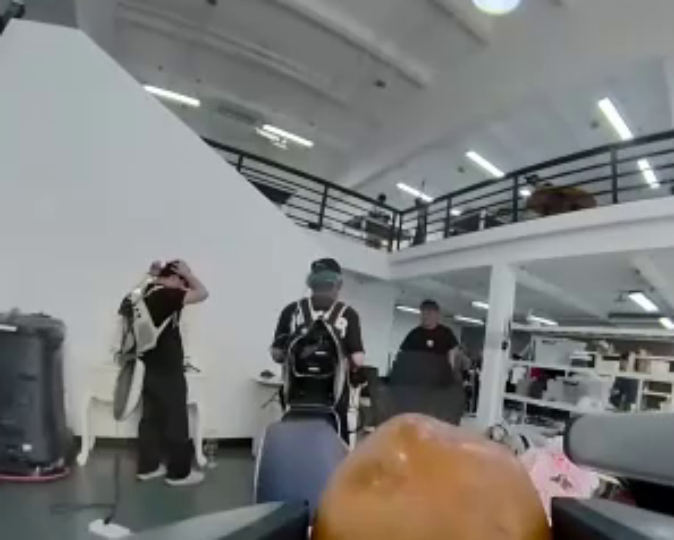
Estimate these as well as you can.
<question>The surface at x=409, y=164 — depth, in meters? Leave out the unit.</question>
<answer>6.70</answer>
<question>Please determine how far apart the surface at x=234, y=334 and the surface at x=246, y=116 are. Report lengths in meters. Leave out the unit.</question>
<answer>5.45</answer>
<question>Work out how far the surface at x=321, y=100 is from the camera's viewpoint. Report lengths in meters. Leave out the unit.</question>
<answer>6.63</answer>
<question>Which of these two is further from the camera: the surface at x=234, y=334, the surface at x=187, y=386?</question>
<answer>surface at x=234, y=334</answer>
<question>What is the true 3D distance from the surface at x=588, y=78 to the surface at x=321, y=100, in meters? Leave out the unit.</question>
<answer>4.68</answer>
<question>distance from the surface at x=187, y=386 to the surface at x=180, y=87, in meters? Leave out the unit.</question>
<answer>6.27</answer>
